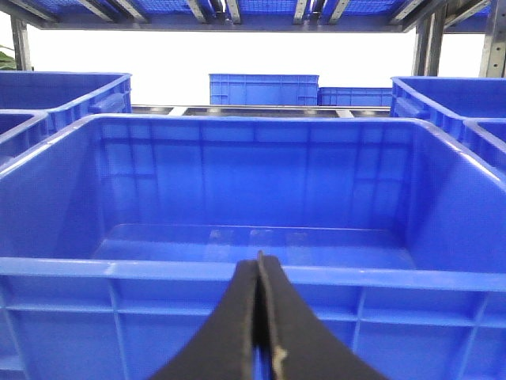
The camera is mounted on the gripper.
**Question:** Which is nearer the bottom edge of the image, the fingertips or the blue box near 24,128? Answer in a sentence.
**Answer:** The fingertips are closer to the bottom edge than the blue box near 24,128.

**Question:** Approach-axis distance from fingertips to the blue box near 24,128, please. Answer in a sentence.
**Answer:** Along where the gripper points, the separation between its tips and the blue box near 24,128 is 34.1 cm.

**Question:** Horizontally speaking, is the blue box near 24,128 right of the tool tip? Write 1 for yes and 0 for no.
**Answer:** 0

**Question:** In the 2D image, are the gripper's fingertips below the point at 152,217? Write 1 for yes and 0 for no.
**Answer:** 1.

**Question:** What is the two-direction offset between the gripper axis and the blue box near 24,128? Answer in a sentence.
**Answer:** The in-plane displacement from the gripper axis to the blue box near 24,128 amounts to 26.4 cm left and 3.1 cm down.

